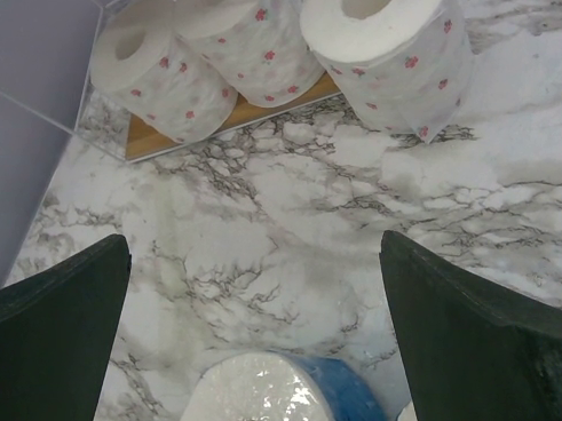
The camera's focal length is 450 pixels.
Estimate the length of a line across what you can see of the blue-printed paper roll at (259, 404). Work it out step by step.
Real span: about 13.3 cm
Opposite edges: (188, 404), (379, 404)
Span in the image = 379 - 188 = 191 px
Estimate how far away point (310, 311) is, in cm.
37.8
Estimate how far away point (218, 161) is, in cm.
49.4
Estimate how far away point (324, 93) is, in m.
0.441
